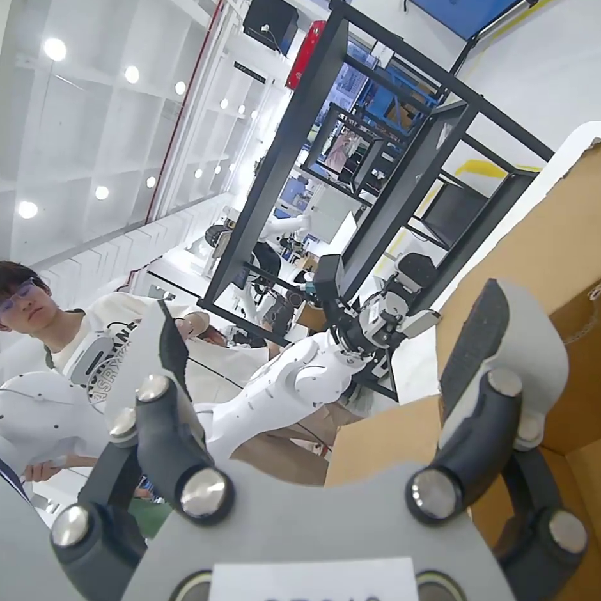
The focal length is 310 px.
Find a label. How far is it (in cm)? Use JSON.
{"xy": [356, 582], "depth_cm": 5.1}
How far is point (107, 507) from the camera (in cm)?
6.7
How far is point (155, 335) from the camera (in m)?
0.098
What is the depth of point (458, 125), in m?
0.671
